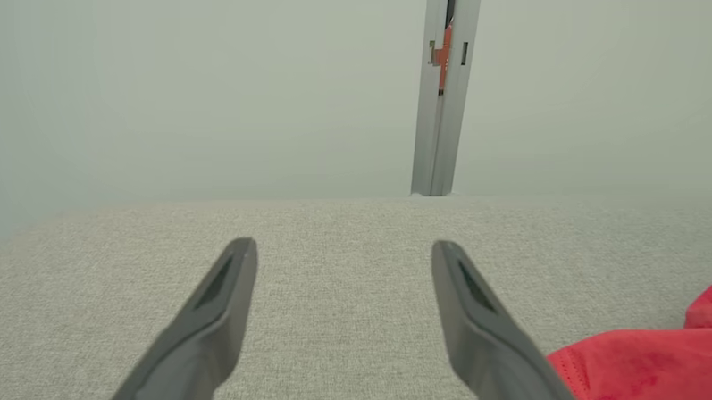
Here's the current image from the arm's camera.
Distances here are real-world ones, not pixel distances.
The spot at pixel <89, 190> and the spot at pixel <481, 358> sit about eighty-seven centimetres from each other.
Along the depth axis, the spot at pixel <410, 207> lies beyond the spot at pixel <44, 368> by twenty-one centimetres.
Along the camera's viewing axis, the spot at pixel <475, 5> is seventy centimetres out.
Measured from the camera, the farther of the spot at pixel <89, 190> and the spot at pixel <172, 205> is the spot at pixel <89, 190>.
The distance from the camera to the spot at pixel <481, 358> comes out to eight centimetres.
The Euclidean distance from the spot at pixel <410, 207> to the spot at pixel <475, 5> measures forty centimetres.
